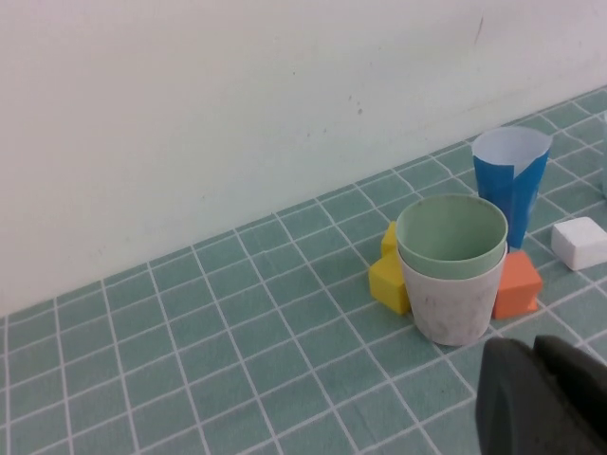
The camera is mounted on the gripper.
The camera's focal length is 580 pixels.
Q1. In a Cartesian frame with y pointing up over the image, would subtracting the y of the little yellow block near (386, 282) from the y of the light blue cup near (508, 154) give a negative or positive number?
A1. positive

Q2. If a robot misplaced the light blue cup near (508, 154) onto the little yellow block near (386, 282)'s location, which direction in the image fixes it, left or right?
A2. right

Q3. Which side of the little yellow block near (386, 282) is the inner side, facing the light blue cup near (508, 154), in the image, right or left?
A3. right

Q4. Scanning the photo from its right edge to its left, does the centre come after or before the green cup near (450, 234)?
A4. after

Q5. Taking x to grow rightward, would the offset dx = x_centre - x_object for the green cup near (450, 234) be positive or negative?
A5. negative

